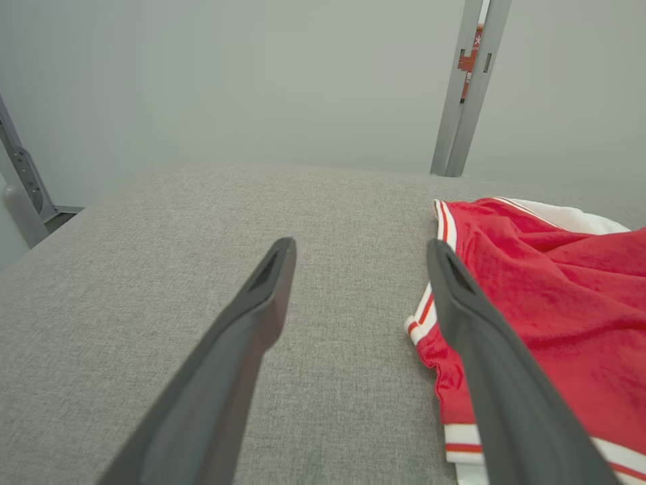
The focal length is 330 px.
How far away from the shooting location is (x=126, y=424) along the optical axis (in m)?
0.182

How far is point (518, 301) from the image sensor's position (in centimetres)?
21.0

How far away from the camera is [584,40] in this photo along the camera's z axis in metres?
0.558

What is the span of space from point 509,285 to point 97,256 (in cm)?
32.8

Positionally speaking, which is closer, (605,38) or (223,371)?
(223,371)

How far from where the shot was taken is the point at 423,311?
22.7cm

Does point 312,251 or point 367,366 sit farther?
point 312,251

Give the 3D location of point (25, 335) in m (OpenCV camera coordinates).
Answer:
(-0.198, 0.062, 0.230)

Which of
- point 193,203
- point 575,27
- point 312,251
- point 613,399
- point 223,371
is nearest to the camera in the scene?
point 223,371

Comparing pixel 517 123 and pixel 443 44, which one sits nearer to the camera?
pixel 443 44

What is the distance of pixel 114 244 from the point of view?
1.004ft

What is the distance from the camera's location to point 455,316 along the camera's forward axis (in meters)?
0.078

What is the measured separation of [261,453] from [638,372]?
8.50 inches

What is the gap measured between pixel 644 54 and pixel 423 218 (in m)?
0.667

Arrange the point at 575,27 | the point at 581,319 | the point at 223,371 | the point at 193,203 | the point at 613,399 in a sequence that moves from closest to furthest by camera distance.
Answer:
the point at 223,371, the point at 613,399, the point at 581,319, the point at 193,203, the point at 575,27

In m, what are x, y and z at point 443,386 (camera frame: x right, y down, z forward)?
(0.066, 0.078, 0.177)

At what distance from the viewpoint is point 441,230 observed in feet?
0.899

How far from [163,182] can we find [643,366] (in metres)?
0.475

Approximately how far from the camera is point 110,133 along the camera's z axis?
777mm

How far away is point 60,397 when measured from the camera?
0.195 metres

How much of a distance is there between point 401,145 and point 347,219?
1.535 feet

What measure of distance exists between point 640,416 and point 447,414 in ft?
0.364

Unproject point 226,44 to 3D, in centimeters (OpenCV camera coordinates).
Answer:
(-18.7, -38.8, 64.0)
